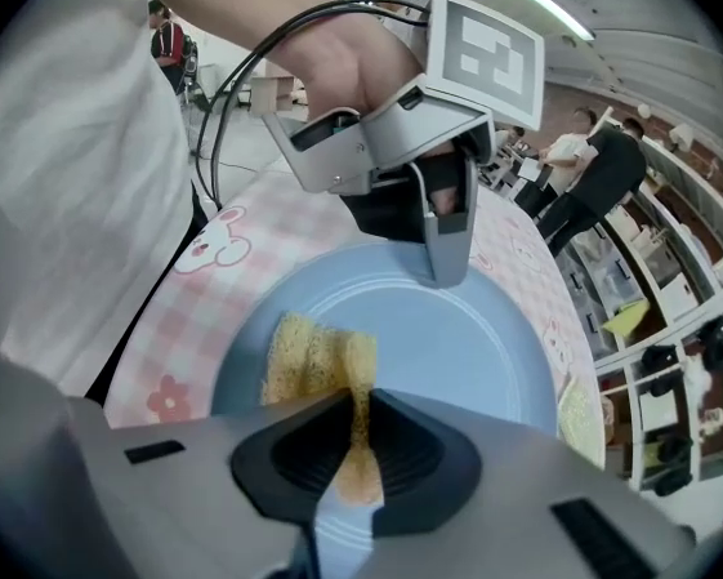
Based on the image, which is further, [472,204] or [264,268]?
[264,268]

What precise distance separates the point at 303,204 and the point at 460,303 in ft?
0.635

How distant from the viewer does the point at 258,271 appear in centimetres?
15.1

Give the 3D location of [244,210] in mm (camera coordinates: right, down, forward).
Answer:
(-126, -85, 181)

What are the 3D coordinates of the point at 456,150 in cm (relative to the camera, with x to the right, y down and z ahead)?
(5.2, -7.7, 8.7)

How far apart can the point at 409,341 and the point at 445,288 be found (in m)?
0.054

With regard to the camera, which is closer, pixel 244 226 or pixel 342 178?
pixel 342 178

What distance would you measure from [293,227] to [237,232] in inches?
2.16

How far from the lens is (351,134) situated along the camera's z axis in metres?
0.086

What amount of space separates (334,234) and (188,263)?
0.140m

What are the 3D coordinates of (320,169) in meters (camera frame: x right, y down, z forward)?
(-0.024, -0.070, 0.101)

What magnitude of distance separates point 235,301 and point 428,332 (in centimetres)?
15.5

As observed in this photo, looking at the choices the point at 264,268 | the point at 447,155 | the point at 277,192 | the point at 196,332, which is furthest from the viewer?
the point at 277,192

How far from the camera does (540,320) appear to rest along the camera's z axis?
0.210 m

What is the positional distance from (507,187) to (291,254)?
3851mm

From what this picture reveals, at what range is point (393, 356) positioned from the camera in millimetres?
144

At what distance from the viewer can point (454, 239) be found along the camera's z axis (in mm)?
119

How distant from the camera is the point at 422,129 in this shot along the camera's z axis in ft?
0.241

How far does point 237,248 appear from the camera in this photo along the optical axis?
156mm

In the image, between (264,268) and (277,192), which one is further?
(277,192)

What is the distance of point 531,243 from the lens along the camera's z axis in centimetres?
33.2

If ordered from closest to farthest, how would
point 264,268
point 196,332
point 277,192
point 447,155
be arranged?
point 447,155 → point 196,332 → point 264,268 → point 277,192

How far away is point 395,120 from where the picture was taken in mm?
72
